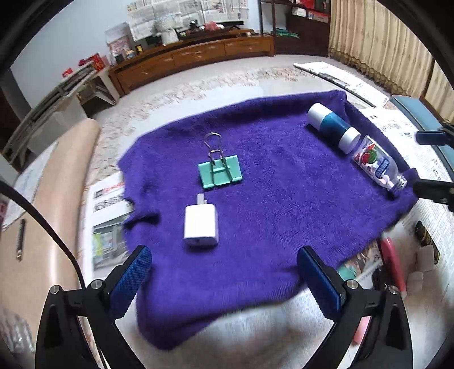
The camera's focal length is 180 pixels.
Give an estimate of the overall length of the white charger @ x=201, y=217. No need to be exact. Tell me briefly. It's about 2 inches long.
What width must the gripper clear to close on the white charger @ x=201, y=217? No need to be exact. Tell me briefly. Roughly 1 inch.
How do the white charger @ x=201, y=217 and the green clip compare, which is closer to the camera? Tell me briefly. The white charger, I think.
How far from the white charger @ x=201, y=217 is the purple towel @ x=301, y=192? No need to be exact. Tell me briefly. Approximately 4 inches.
